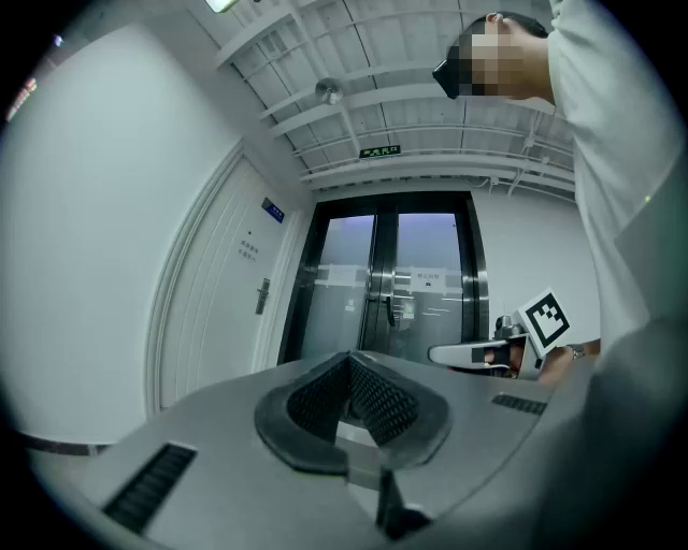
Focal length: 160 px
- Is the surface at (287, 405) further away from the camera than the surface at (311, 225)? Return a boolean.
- False
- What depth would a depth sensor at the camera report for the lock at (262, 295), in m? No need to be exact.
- About 1.4 m
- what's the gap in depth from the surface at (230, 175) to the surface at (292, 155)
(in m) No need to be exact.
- About 0.6 m
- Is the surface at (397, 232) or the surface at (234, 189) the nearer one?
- The surface at (234, 189)
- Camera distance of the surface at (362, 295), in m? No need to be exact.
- About 1.6 m
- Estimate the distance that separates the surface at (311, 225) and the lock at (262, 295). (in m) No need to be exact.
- About 1.1 m
